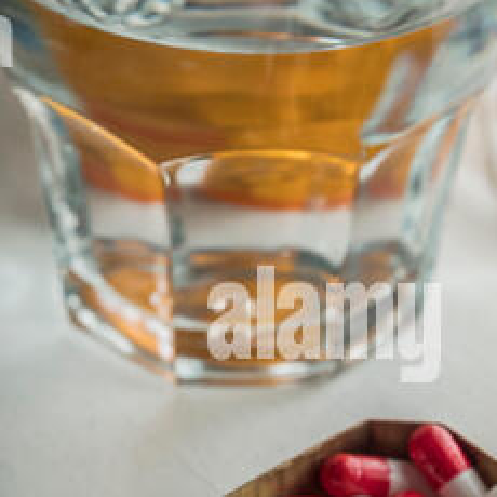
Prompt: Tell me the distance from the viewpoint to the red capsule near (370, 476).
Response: 32.0cm.

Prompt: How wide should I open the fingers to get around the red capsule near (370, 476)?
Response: 0.5cm.

